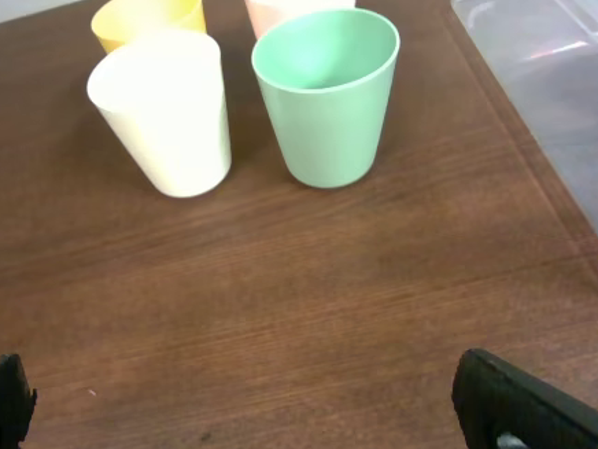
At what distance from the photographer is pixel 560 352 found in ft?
0.701

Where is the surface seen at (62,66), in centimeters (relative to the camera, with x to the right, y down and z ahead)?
(-24.0, -16.1, 42.4)

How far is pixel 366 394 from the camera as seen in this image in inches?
8.21

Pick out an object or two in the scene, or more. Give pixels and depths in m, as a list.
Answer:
- counter (220, 315): 0.240 m
- white cup (166, 113): 0.228 m

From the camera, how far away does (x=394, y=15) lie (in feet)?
1.326

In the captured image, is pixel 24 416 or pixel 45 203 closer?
pixel 24 416

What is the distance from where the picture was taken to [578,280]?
0.234 meters

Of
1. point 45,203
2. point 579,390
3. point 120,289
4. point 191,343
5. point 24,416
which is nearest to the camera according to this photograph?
point 24,416

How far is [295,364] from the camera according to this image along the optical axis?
220mm

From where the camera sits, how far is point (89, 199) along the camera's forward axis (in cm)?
30.3

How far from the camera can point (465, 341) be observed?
0.220 m

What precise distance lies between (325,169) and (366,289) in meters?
0.074

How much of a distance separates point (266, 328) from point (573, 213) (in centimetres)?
17.8

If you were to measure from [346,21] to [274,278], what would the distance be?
0.151m

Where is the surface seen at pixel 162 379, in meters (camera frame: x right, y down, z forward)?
(-0.069, 0.079, 0.220)

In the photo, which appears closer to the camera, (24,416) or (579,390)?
(24,416)

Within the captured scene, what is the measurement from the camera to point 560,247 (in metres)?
0.246

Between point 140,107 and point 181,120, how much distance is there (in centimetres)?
2.3
